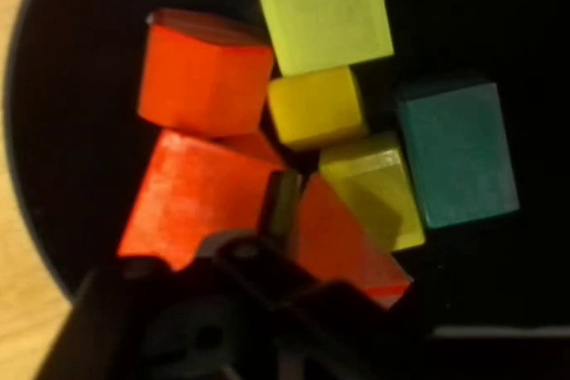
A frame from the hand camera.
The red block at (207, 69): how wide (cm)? The span of the red block at (207, 69) from edge to edge is 3.5 cm.
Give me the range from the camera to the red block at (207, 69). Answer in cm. The camera depth at the red block at (207, 69) is 16.6 cm.
